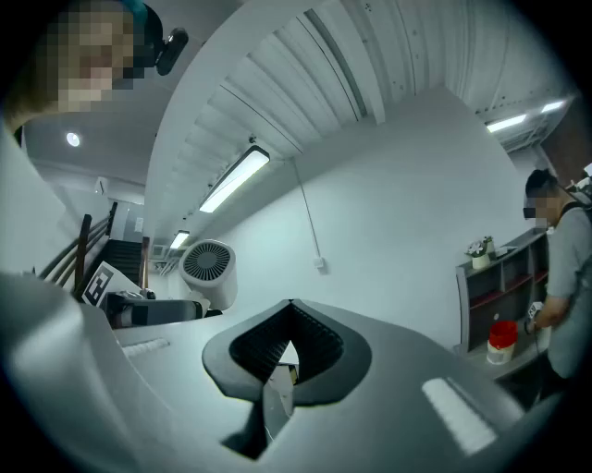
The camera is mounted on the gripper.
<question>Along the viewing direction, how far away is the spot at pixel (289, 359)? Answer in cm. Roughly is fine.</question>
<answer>103</answer>
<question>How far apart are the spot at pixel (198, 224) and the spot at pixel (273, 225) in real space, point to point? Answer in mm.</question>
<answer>2063</answer>
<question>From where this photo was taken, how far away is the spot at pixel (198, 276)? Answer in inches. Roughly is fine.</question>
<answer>6</answer>
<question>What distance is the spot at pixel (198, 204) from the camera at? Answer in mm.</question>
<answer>1989</answer>
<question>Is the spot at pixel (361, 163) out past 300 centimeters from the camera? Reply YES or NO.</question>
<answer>NO</answer>
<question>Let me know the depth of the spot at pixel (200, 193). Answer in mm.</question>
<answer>1759</answer>
